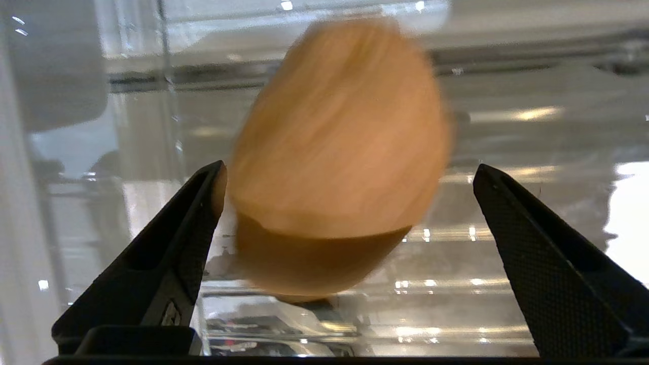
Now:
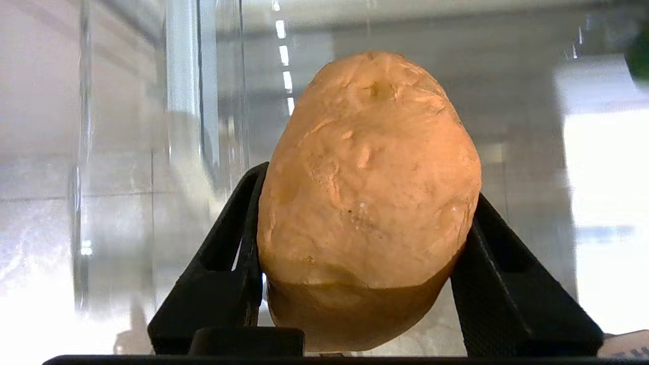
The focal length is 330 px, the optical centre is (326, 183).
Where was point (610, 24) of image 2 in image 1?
out of view
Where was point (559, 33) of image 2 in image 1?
out of view
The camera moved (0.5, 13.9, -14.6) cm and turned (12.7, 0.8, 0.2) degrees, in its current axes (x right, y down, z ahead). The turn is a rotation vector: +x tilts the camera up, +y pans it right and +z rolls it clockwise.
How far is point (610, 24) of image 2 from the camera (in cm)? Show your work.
Match in image 1: out of view, so can't triangulate
Depth ≈ 32.6 cm
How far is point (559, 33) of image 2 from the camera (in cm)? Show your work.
Match in image 1: out of view, so can't triangulate
Depth ≈ 33.0 cm
